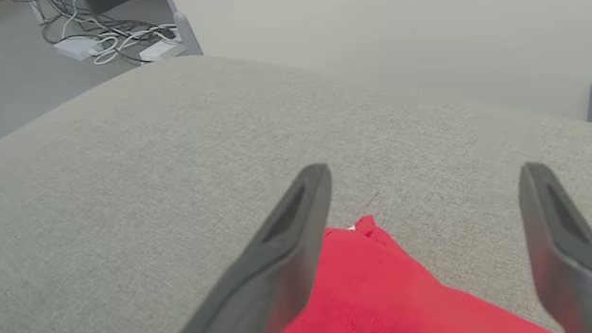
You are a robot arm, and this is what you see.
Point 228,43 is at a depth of 112.9 cm.
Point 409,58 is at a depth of 78.2 cm.
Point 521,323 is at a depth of 20.8 cm.
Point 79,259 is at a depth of 35.8 cm.
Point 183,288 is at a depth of 30.8 cm.
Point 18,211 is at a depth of 42.9 cm.
